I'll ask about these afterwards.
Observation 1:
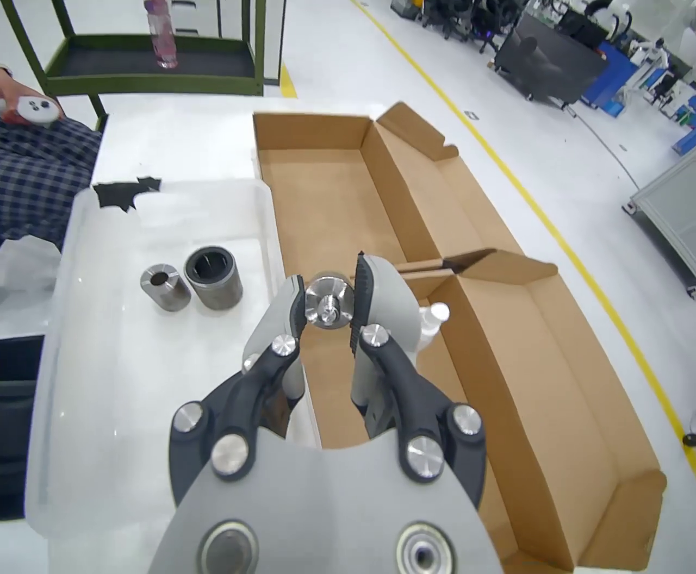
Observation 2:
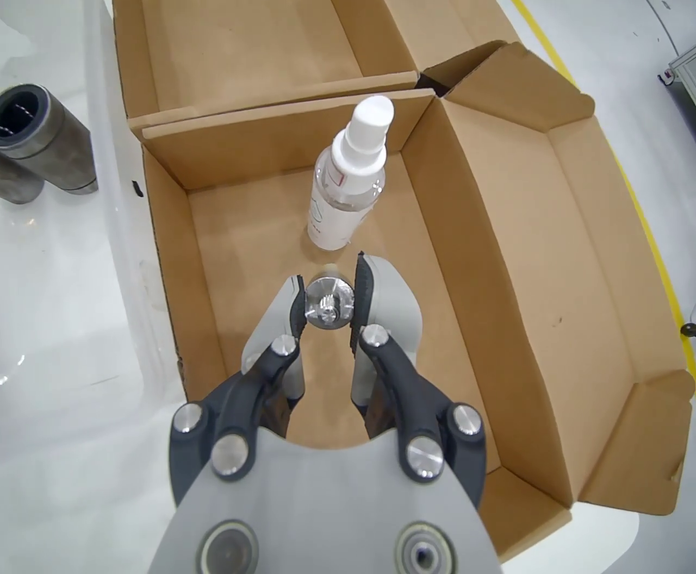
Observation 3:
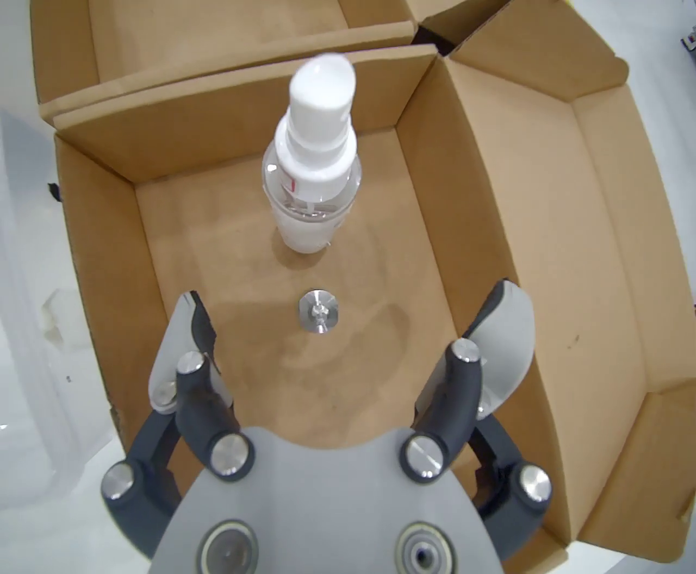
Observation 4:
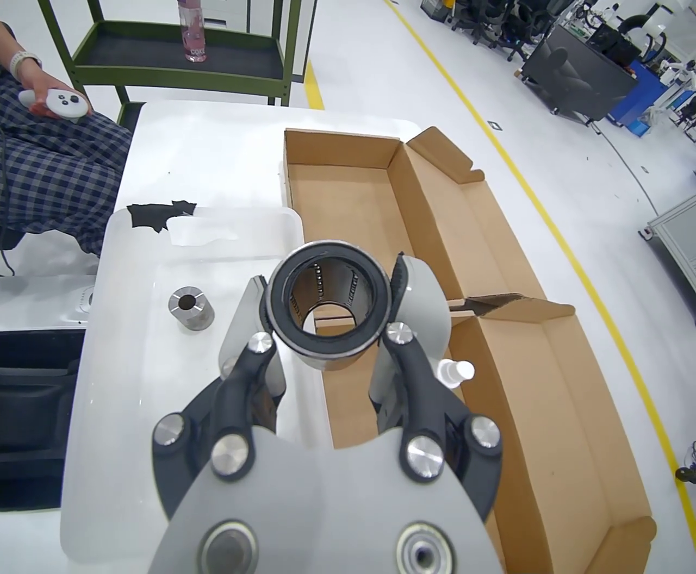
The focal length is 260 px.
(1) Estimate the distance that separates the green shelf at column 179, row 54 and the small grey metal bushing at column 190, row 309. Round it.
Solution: Around 110 centimetres, point to point.
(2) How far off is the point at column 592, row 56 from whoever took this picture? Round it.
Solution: 228 centimetres.
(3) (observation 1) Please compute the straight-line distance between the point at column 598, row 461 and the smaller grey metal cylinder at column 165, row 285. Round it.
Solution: Close to 59 centimetres.
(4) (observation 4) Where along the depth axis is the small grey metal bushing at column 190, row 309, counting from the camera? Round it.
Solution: 28 centimetres, roughly.
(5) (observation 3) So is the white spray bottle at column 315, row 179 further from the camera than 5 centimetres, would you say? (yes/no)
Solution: Yes
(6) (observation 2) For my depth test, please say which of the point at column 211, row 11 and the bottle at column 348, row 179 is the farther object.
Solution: The point at column 211, row 11 is more distant.
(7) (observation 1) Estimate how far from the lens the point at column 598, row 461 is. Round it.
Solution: 31 centimetres or so.
